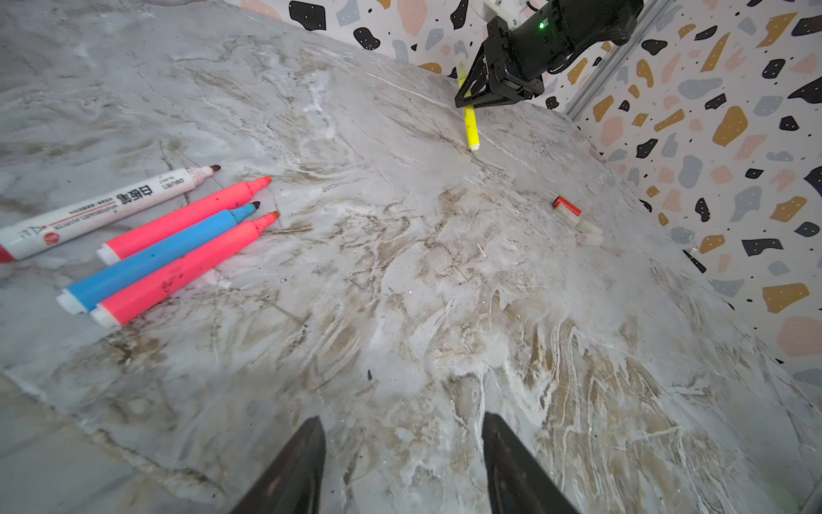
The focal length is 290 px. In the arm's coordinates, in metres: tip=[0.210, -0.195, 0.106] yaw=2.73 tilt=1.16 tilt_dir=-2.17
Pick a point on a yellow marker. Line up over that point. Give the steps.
Yellow marker: pixel (472, 132)
Going straight down, the gripper lands at: (338, 469)
Gap right in the picture ≈ 0.142 m
Gap up in the picture ≈ 0.394 m
Picture right, in the arm's axes = (cos(yaw), sin(yaw)) = (cos(2.73), sin(2.73)) = (-0.916, 0.400)
Picture up, in the arm's axes = (-sin(yaw), cos(yaw)) = (-0.400, -0.916)
Move = gap right × picture right + gap up × picture up = 0.142 × (-0.916, 0.400) + 0.394 × (-0.400, -0.916) = (-0.288, -0.304) m
New position = tip + move = (0.210, -0.195) + (-0.288, -0.304) = (-0.078, -0.499) m
Distance to move = √((-0.288)² + (-0.304)²) = 0.419 m
Lined up to begin with (within 0.02 m)? 0.419 ≥ 0.02, so no
